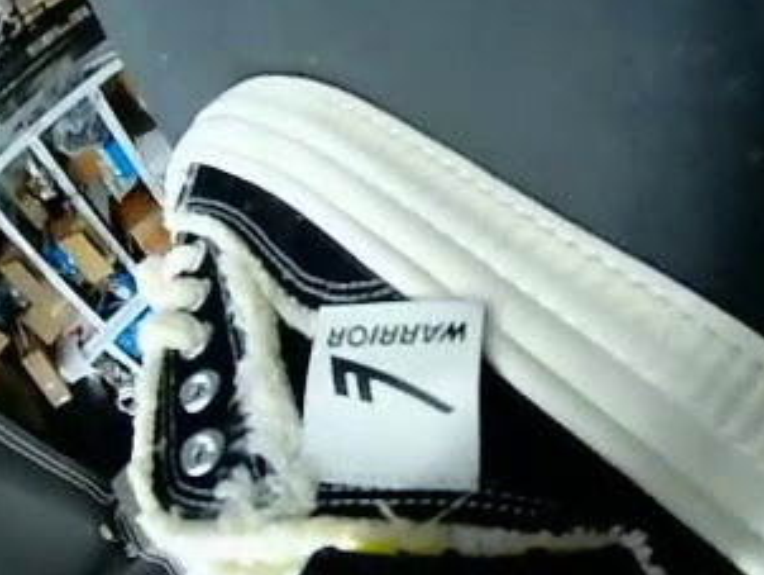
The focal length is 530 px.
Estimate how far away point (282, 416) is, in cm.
10.1
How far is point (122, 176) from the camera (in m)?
2.272
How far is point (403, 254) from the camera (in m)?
0.109
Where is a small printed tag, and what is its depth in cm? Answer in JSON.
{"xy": [393, 373], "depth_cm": 9.6}
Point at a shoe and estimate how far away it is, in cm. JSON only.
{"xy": [646, 429], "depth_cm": 8.4}
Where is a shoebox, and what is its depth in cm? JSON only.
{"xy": [140, 221], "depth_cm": 242.4}
